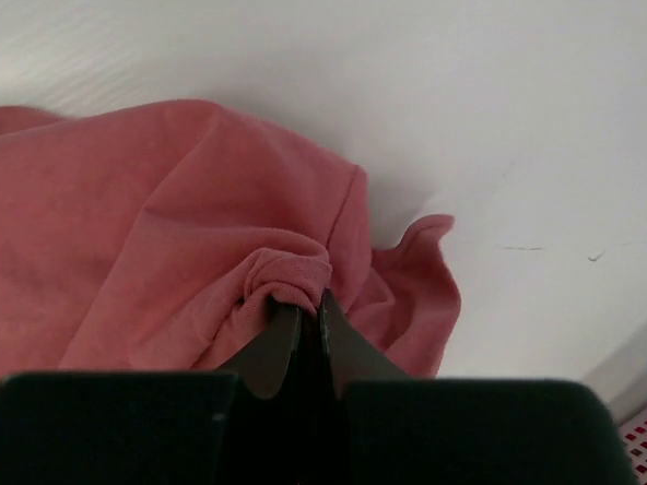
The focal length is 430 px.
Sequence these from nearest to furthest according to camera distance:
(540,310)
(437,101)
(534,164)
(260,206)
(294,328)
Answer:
(294,328) → (260,206) → (437,101) → (534,164) → (540,310)

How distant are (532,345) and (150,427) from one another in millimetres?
349

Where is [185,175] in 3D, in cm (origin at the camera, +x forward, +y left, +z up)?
(18.1, 5.9, 2.9)

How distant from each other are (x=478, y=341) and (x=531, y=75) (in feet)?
0.609

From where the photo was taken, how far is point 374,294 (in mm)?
228

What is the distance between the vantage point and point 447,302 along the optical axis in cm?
22.5

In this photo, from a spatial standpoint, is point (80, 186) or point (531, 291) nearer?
point (80, 186)

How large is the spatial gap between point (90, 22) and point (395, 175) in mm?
184

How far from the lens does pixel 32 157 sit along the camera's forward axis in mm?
186

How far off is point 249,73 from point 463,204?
0.159 meters

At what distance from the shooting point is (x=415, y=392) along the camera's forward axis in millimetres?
33

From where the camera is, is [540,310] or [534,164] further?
[540,310]

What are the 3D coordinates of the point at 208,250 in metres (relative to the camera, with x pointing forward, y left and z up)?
(0.166, 0.045, -0.003)

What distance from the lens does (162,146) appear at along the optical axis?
189mm

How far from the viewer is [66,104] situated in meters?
0.213

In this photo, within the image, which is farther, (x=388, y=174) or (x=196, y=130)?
(x=388, y=174)

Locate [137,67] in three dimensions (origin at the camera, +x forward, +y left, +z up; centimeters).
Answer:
(21.8, 9.6, 9.0)

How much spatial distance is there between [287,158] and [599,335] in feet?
1.005

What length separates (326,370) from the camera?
0.081 meters

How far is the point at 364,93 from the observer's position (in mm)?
252

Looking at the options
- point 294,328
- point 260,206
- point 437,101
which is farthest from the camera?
point 437,101

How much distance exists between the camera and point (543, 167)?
0.972 ft

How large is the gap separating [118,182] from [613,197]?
0.334 metres
